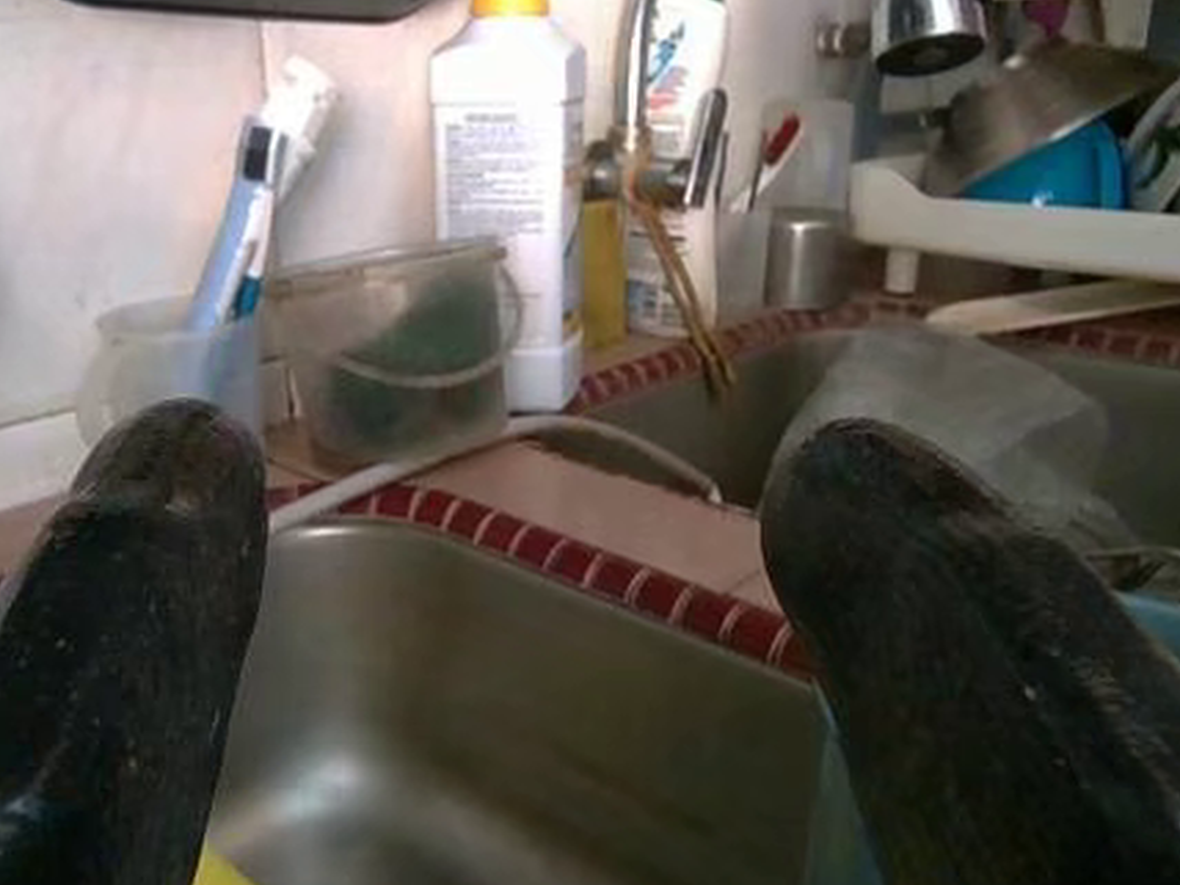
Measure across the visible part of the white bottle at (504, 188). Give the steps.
Physical span: about 7.4 cm
Endpoints: (436, 188), (580, 188)
Span in pixels = 580 - 436 = 144 px
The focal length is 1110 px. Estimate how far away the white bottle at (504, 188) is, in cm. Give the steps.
Distance = focal length * physical span / span in pixels = 1110 * 7.4 / 144 = 57.0 cm
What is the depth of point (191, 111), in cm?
51.8
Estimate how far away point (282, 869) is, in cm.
47.6
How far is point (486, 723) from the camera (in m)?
0.472
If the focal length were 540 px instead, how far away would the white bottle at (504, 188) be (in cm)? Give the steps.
Distance = focal length * physical span / span in pixels = 540 * 7.4 / 144 = 27.8 cm
